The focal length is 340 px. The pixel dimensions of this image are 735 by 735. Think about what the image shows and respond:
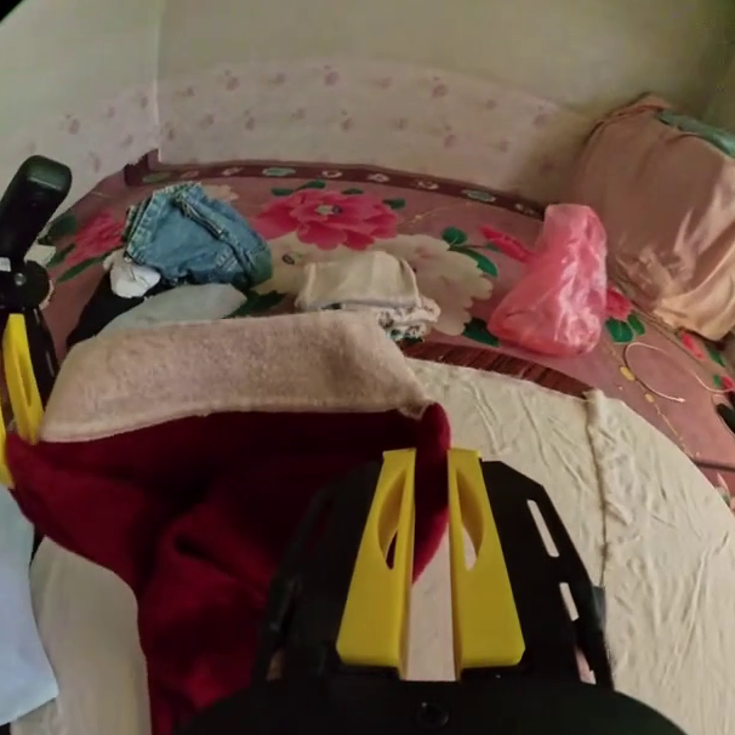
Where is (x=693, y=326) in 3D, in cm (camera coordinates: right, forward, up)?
(141.0, 108.6, 28.8)

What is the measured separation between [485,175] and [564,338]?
1648mm

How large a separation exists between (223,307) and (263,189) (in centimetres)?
115.8

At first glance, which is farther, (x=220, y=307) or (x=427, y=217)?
(x=427, y=217)

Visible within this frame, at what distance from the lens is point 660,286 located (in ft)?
3.64

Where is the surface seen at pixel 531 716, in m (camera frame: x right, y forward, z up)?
(0.023, 0.028, -0.051)

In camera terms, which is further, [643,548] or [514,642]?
[643,548]

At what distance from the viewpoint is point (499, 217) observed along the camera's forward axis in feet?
5.26

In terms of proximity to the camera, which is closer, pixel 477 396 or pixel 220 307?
pixel 477 396

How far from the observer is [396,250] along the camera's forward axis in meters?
1.18

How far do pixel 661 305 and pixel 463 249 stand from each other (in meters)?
0.88

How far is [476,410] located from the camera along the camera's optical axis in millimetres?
548

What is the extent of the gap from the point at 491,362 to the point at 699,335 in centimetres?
137.7

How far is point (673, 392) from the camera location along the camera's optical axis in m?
0.79

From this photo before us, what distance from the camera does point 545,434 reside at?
523mm

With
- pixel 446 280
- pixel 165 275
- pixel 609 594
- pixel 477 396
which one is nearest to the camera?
pixel 609 594

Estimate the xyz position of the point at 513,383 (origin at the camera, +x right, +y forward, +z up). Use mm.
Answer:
(271, 600, -22)

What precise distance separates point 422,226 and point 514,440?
3.672 ft

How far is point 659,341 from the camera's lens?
1002 millimetres

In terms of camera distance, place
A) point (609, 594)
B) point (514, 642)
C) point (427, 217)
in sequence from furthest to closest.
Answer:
point (427, 217), point (609, 594), point (514, 642)

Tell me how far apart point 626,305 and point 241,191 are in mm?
1879

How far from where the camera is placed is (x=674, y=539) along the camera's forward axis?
379 mm

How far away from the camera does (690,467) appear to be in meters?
0.49
